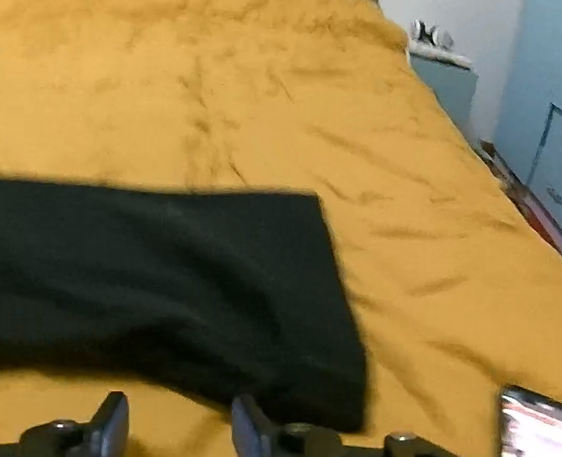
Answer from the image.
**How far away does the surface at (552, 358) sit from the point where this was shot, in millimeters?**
Estimated at 267 mm.

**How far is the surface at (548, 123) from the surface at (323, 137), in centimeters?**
152.1 cm

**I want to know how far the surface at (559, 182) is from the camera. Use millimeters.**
Somewhere near 1559 mm.

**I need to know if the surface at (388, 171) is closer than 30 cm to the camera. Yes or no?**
No.

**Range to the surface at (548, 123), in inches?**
Around 64.2 in.

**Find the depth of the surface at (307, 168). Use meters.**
The depth is 0.446 m.

